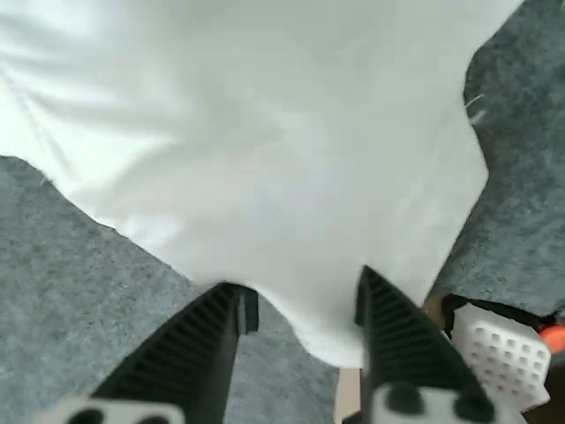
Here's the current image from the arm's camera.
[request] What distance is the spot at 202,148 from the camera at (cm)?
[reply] 14.9 cm
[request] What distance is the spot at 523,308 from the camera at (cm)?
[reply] 23.2 cm
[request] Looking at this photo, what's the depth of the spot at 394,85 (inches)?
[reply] 6.1 in
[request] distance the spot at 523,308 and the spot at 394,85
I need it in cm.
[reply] 16.2 cm
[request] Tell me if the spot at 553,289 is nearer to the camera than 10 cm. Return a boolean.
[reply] false
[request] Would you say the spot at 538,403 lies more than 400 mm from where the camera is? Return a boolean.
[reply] false
